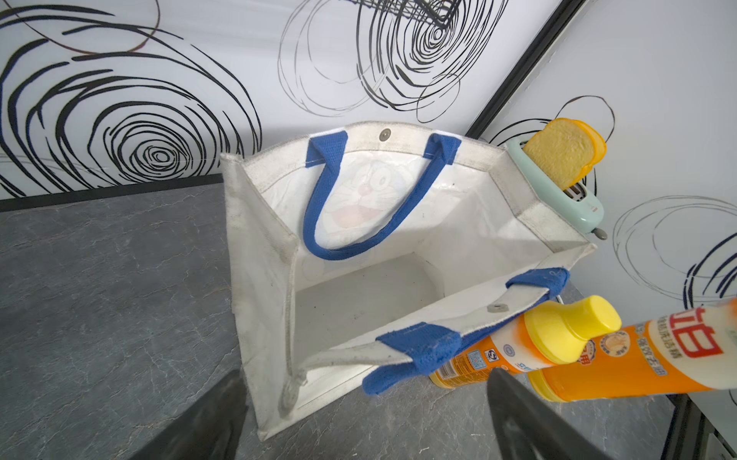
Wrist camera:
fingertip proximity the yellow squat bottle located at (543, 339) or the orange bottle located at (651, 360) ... the yellow squat bottle
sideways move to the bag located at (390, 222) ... right 34 millimeters
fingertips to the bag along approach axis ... 271 millimeters
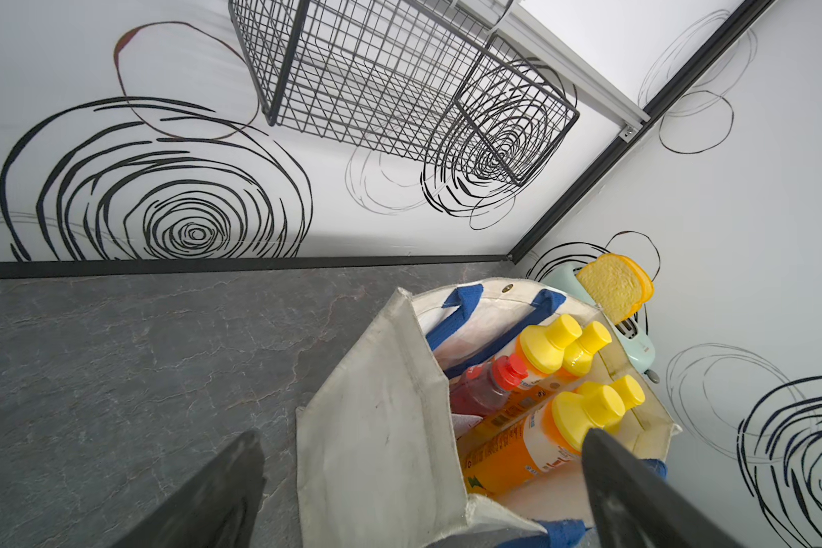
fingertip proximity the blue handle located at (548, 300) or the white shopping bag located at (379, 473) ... the white shopping bag
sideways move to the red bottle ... right 61 millimeters
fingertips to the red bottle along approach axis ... 185 millimeters
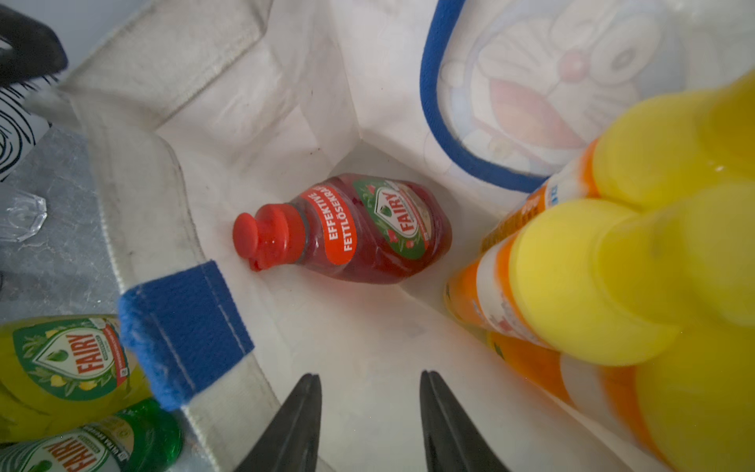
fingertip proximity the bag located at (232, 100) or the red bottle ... the red bottle
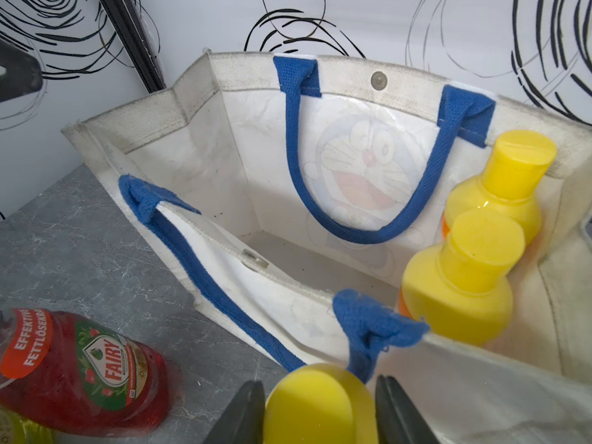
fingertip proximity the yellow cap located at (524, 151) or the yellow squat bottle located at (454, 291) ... the yellow squat bottle
